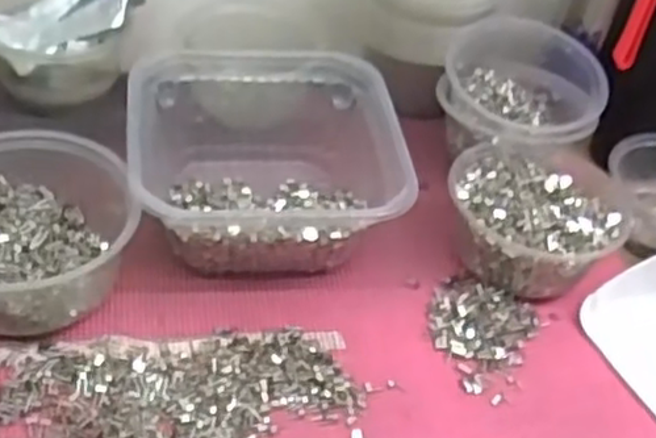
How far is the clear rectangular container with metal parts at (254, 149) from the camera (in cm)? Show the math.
Edge pixels: (127, 165), (414, 165)
Real span ≈ 19.6 cm
Span in pixels = 414 - 127 = 287 px
Focal length ≈ 850 px
Distance from the camera = focal length * real span / span in pixels = 850 * 19.6 / 287 = 58.0 cm
